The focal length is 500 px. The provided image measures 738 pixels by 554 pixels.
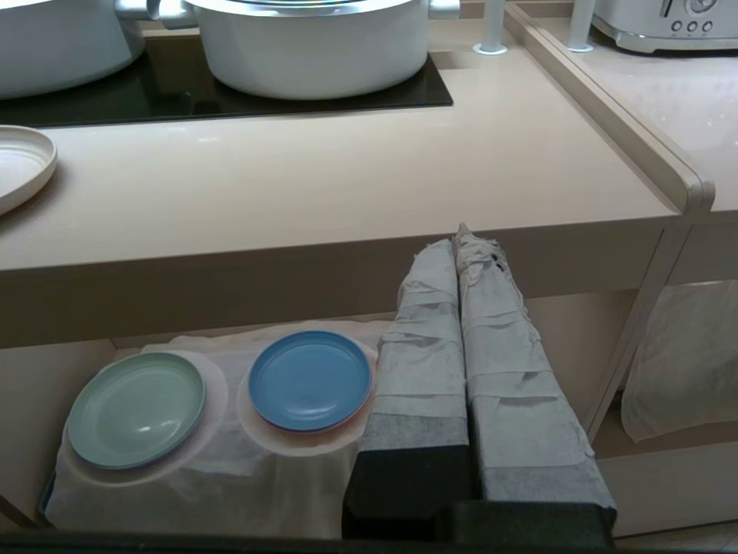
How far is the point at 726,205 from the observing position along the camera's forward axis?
447 millimetres

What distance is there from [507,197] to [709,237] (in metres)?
0.209

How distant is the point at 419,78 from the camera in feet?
2.330

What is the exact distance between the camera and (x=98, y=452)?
753 mm

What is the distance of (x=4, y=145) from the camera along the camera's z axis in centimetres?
57.6

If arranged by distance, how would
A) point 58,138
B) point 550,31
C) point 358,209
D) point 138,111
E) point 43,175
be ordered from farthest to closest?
point 550,31 → point 138,111 → point 58,138 → point 43,175 → point 358,209

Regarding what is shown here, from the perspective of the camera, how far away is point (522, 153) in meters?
0.537

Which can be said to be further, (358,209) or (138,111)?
(138,111)

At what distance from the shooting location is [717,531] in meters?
1.036

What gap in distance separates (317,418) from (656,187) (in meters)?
0.568

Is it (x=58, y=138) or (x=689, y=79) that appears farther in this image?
(x=689, y=79)

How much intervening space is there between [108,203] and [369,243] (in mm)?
261

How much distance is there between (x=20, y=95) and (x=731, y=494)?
138.4cm

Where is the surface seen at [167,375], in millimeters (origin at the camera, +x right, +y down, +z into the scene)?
(-329, 162, 847)

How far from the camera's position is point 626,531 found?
990 mm

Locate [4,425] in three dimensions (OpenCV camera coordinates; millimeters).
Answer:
(-487, 200, 707)

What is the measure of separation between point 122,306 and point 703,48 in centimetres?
90.4

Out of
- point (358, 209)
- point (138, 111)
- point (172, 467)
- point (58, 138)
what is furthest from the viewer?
point (172, 467)

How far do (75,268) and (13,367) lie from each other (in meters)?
0.415

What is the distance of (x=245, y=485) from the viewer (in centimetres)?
74.0

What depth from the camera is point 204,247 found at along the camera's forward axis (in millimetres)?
436

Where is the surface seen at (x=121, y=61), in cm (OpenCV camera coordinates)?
(-35.2, -30.8, 74.1)

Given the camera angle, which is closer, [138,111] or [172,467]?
[138,111]
